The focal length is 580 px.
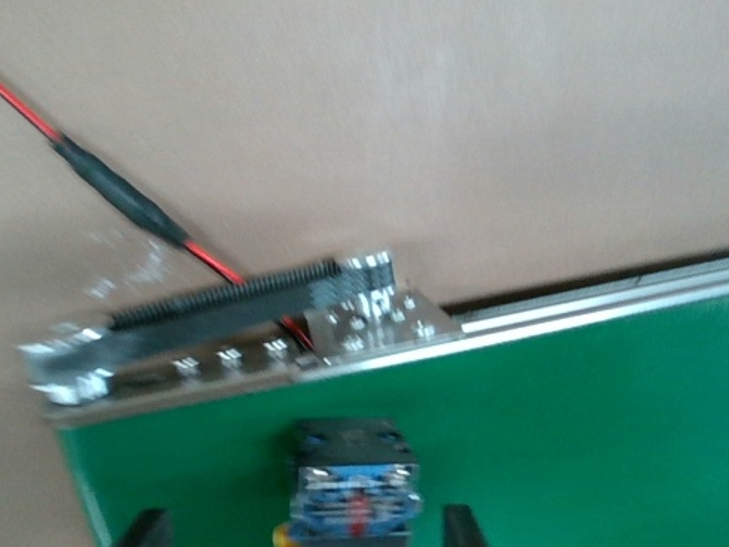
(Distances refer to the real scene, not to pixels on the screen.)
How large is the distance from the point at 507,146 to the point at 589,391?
0.107 metres

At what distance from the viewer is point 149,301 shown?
0.766ft

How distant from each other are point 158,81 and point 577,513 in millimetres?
224

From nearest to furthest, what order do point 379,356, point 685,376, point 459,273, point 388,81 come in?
point 379,356, point 685,376, point 388,81, point 459,273

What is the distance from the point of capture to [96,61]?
0.211 metres

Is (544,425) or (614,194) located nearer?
(544,425)

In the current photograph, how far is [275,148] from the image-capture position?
23.0 cm

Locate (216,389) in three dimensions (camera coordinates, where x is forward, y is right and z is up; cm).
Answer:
(17.8, -4.7, -3.7)

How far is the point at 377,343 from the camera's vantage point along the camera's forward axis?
0.641 ft

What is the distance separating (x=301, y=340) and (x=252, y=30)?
4.62 inches

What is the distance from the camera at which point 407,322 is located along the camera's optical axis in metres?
0.208

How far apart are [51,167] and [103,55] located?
4.6 centimetres

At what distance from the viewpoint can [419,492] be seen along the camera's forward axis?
0.198 m

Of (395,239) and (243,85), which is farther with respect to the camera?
(395,239)

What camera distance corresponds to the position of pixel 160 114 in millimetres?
219

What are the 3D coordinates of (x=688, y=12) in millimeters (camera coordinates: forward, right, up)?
(251, 135, 108)

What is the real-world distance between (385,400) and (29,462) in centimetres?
16.5

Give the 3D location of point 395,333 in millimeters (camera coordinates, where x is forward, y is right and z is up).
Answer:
(201, 11, -21)

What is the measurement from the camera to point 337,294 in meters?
0.203

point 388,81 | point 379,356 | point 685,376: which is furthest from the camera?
point 388,81

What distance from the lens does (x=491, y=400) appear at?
19.5 centimetres

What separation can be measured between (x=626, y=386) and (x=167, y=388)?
0.515 ft
